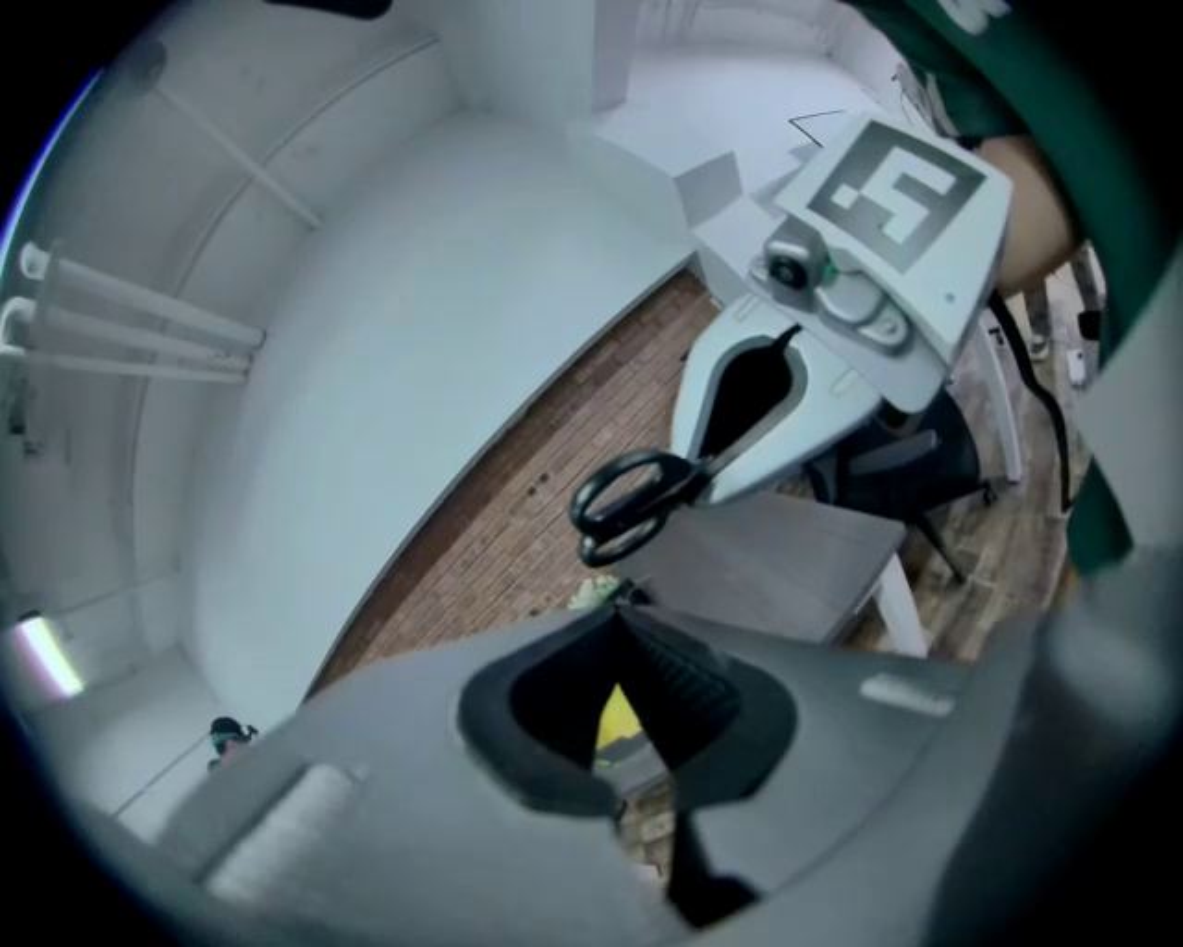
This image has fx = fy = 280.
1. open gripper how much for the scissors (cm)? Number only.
6.1
